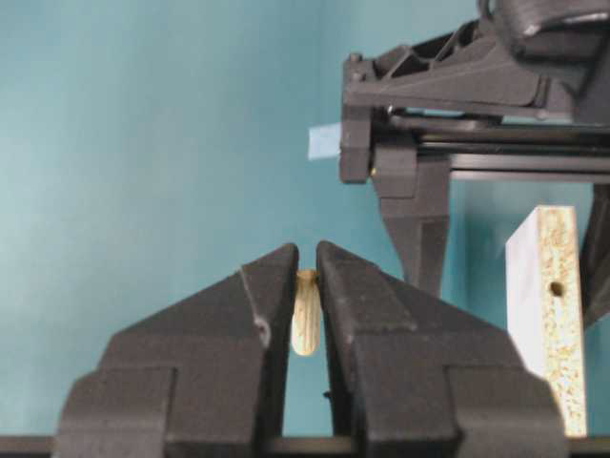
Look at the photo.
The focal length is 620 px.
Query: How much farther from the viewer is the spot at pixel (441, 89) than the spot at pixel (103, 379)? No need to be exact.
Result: 14 cm
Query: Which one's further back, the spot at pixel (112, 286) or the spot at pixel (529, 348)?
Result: the spot at pixel (112, 286)
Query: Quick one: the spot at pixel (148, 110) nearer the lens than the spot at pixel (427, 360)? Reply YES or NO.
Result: NO
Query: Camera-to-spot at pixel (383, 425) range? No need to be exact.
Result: 7 cm
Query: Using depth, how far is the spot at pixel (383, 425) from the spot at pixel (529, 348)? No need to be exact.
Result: 21 cm
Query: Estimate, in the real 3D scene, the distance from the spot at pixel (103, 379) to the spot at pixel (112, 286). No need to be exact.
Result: 26 cm
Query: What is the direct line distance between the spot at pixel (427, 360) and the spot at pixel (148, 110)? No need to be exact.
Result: 29 cm
